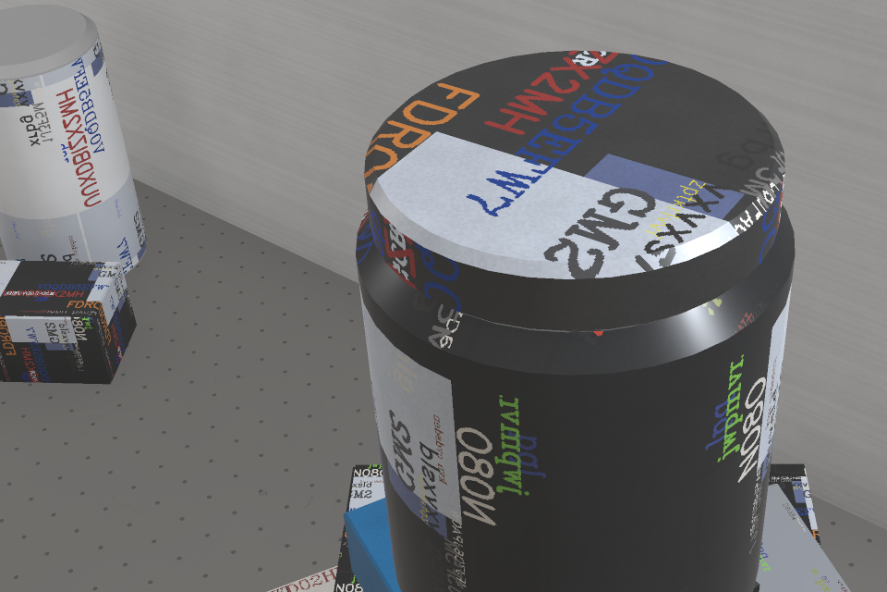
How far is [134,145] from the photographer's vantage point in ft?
2.349

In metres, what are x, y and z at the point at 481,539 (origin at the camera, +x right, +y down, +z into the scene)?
(0.007, 0.047, 0.270)

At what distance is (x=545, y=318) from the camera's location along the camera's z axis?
234mm

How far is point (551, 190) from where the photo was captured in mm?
246

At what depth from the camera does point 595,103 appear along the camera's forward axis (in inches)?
10.61

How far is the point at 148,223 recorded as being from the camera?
2.292 ft

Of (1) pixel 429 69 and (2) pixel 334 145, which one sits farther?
(2) pixel 334 145

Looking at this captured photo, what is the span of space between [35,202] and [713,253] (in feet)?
1.466

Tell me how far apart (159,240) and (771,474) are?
0.350 metres

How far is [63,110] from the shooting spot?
1.953 feet

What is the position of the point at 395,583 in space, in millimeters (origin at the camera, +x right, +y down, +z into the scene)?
(-13, 77, 370)

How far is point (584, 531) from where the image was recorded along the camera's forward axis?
0.854 ft

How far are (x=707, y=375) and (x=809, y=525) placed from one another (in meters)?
0.213

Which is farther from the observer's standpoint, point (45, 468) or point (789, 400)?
point (45, 468)

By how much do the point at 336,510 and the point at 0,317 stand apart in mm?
171

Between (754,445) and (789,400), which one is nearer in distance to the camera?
(754,445)

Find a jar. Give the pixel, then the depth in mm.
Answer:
(576, 326), 234 mm

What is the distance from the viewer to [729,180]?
0.245 m
